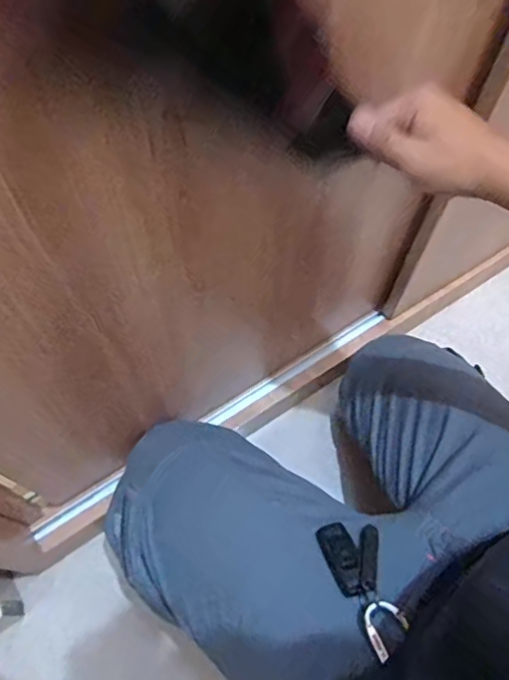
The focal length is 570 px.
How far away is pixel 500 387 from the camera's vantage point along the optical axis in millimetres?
894

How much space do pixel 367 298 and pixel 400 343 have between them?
0.101 meters

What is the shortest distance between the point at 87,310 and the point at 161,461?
26.5cm

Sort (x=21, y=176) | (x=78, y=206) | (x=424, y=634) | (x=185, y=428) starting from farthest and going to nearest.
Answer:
(x=185, y=428), (x=424, y=634), (x=78, y=206), (x=21, y=176)

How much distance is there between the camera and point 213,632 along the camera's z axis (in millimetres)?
520

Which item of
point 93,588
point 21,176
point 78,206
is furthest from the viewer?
point 93,588

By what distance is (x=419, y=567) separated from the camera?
48.6 centimetres

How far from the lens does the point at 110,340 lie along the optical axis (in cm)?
45.9

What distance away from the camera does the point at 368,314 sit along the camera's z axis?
33.27 inches

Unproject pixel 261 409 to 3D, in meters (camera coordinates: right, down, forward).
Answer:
(0.010, 0.098, 0.792)

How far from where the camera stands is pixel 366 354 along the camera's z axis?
77.0 cm

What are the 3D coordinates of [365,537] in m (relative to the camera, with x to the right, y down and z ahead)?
(0.101, 0.180, 0.506)

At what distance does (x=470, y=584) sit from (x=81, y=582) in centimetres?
52.4

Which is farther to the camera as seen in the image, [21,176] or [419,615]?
[419,615]

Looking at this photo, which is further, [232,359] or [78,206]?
[232,359]

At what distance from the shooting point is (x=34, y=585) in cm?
73.3

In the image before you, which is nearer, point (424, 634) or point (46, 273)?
point (46, 273)

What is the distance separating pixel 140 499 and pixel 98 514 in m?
0.148

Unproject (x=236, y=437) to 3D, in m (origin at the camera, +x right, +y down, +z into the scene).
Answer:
(-0.022, 0.121, 0.693)

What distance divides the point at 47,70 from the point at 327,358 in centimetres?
60.2

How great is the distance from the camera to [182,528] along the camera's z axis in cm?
58.2

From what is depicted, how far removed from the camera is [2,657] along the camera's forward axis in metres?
0.690

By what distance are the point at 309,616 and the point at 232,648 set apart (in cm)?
7.9
